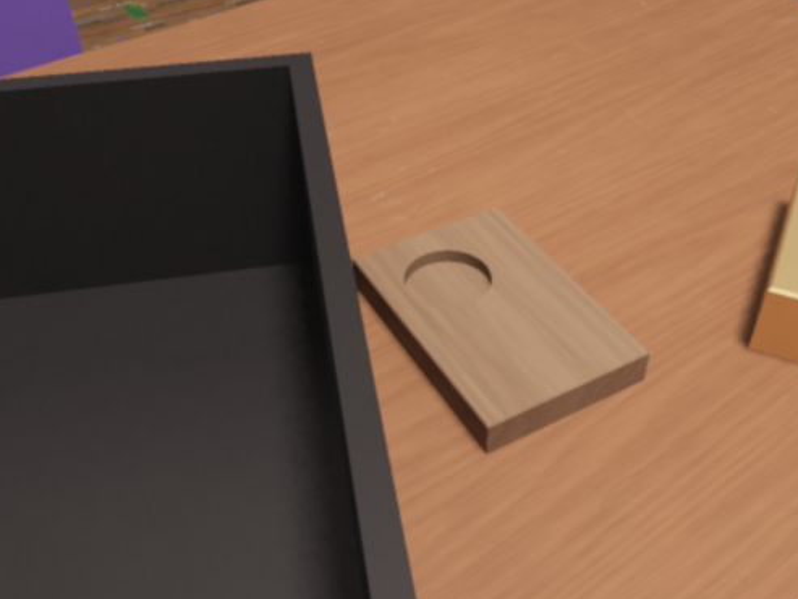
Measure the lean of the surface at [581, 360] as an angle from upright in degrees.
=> 90°
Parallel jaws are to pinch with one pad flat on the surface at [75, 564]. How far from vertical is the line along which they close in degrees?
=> 0°
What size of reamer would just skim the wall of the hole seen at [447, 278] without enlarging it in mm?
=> 25 mm
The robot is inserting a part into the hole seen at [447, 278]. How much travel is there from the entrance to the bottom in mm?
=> 4 mm
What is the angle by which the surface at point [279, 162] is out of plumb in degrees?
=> 0°
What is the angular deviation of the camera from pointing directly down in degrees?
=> 48°
